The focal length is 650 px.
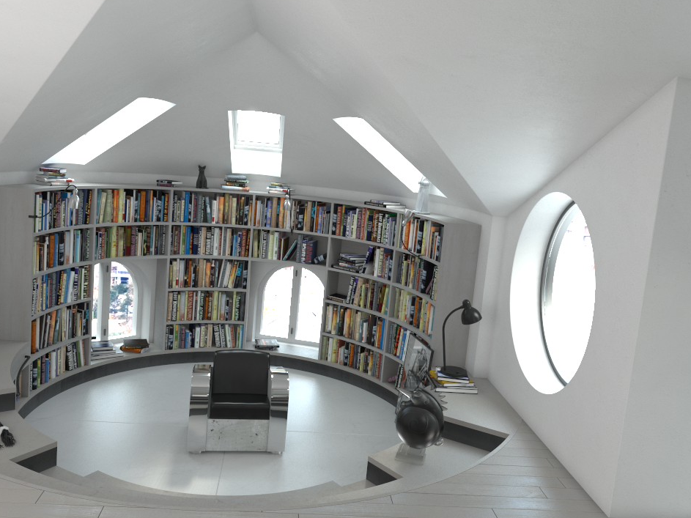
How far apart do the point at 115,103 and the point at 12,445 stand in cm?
276

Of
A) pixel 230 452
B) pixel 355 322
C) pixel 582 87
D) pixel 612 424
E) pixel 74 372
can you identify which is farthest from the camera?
pixel 355 322

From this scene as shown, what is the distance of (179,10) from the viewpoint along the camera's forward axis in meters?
3.70

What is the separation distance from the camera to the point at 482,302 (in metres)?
5.83

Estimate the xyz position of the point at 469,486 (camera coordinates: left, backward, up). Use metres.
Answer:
(-0.74, -3.95, -1.36)

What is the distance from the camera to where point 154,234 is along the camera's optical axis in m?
7.22

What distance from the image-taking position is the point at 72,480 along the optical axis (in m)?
4.24

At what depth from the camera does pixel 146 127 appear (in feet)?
20.8

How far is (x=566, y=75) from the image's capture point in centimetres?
339

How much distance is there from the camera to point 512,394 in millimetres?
5320

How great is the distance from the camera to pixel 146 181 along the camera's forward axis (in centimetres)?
732

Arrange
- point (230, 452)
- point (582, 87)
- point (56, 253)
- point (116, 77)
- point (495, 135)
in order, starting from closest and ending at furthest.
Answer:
point (582, 87) → point (495, 135) → point (116, 77) → point (230, 452) → point (56, 253)

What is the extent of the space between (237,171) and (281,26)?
11.1ft

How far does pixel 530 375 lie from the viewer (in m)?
5.10

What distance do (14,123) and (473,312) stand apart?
3.78 metres

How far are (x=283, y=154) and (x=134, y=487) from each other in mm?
3905

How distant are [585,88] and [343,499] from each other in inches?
109

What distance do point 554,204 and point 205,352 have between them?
446cm

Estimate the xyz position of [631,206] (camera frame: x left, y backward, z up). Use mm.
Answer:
(-1627, -3715, 297)

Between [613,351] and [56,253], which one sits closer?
[613,351]

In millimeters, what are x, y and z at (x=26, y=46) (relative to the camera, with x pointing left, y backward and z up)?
(1664, -3336, 1109)

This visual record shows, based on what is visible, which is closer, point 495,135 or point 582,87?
point 582,87

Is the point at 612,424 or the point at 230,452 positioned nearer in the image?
the point at 612,424
